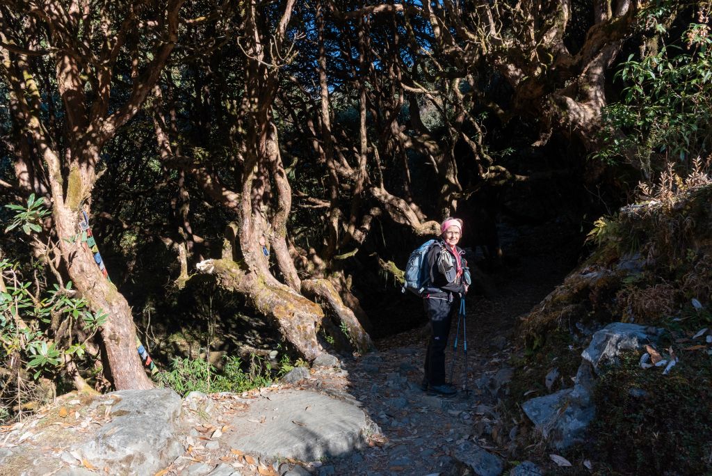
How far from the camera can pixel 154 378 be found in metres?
7.30

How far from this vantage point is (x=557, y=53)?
7.52m

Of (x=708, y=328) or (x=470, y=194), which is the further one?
(x=470, y=194)

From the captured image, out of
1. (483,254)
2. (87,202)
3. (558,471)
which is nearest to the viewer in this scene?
(558,471)

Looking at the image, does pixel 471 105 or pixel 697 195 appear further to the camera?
pixel 471 105

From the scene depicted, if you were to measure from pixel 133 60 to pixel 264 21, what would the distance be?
2814 millimetres

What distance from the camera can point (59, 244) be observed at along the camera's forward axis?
5.98 metres

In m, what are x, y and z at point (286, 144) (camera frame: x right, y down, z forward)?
(-1.46, -1.97, 10.74)

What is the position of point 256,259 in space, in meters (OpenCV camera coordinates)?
(-1.54, 0.34, 7.86)

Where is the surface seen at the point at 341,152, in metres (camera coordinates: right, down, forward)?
(-0.29, -1.78, 10.54)

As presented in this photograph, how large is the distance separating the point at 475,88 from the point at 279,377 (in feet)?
19.7

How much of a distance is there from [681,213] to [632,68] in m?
3.12

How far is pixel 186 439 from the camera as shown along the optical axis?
4543 millimetres

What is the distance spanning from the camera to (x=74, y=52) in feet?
19.4

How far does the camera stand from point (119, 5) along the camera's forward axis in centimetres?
802

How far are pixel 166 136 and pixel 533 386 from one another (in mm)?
6826

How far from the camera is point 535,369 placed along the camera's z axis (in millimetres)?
5113

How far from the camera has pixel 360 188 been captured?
9469 mm

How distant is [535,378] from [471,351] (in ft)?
8.34

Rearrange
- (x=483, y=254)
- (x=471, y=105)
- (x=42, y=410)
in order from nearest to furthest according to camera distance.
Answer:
(x=42, y=410) → (x=471, y=105) → (x=483, y=254)

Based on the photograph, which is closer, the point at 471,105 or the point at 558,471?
the point at 558,471

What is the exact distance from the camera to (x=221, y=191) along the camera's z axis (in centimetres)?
818

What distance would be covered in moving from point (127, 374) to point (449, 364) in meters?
4.02
